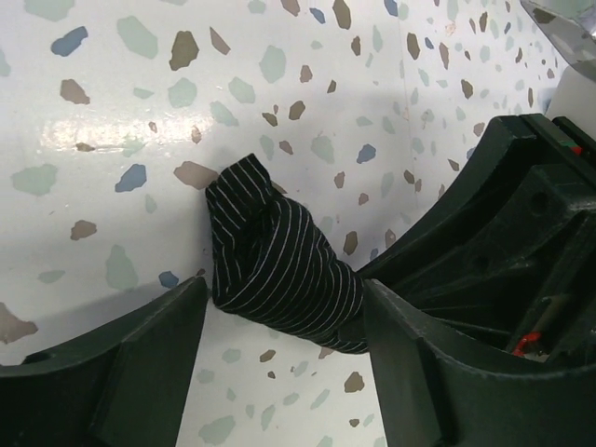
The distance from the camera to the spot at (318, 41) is 8.5 inches.
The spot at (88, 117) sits 5.8 inches from the camera.
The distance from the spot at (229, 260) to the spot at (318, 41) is 5.6 inches.
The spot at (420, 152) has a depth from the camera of 11.0 inches.
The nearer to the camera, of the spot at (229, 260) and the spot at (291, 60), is the spot at (229, 260).
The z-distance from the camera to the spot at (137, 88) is 6.2 inches.
